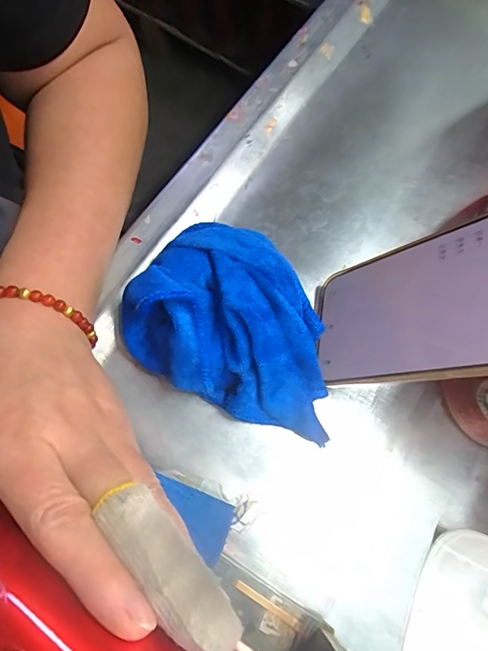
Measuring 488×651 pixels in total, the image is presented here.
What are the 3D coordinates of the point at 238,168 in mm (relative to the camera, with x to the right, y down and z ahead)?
(-5, -119, 319)

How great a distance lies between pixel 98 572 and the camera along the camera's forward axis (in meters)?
0.131

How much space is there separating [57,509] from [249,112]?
31.0 cm

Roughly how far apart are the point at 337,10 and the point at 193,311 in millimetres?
322

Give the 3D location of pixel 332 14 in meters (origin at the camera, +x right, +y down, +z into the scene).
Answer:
(0.077, -0.269, 0.368)

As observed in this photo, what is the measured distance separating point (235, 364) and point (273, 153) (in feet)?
0.589

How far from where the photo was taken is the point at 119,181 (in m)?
0.278

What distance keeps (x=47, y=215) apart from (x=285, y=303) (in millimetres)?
146

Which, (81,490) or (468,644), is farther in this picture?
(468,644)

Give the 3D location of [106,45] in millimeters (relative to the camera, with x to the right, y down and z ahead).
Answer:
(-91, -184, 276)

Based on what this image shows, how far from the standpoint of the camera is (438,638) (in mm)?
235

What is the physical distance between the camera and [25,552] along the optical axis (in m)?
0.146

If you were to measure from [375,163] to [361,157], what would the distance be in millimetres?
12

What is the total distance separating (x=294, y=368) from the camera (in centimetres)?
25.1

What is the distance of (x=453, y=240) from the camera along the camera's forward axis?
210 millimetres

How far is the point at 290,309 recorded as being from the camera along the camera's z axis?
0.833 feet

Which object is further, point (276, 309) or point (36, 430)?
point (276, 309)

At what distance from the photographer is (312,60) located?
0.356 metres

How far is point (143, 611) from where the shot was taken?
125 mm

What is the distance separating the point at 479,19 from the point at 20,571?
25.86 inches

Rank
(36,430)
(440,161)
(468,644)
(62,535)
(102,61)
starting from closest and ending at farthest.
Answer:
(62,535) < (36,430) < (468,644) < (102,61) < (440,161)

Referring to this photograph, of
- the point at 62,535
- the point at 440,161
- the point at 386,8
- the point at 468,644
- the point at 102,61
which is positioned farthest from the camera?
the point at 386,8

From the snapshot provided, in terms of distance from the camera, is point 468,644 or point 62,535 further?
point 468,644
